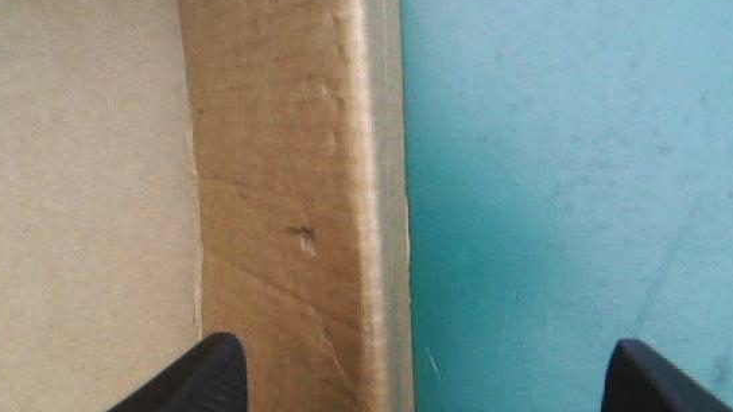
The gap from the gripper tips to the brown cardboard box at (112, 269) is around 145 mm.
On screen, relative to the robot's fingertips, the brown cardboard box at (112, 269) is higher.
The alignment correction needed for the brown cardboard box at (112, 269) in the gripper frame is 103 mm to the left and 25 mm down.
